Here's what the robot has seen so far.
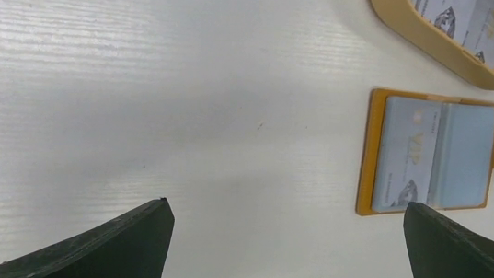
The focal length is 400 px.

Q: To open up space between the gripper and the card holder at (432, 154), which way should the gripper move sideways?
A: Left
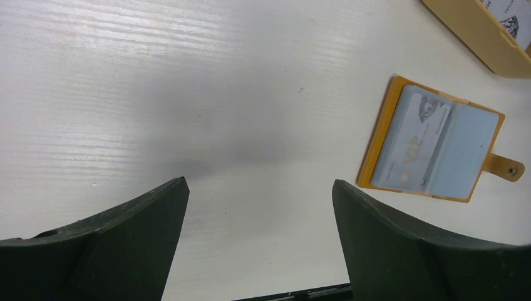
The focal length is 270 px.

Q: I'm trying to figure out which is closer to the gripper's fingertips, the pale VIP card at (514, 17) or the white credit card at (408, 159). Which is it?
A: The white credit card
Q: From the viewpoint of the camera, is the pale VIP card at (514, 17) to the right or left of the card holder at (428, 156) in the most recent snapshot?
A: Right
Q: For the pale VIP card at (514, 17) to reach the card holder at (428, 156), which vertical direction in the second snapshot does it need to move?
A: Down
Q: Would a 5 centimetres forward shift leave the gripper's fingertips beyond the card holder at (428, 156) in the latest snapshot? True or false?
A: False
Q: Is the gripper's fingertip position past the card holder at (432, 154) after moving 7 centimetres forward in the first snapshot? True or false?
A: False
